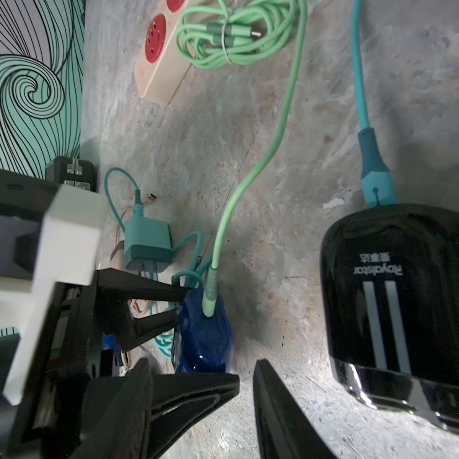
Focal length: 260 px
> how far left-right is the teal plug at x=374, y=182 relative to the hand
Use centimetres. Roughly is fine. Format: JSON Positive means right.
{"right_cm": 7}
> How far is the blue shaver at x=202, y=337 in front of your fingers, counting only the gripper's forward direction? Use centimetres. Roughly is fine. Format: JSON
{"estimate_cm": 4}
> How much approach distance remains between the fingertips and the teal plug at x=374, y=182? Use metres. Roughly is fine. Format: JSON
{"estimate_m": 0.04}
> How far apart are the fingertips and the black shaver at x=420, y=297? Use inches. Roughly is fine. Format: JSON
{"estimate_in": 3}
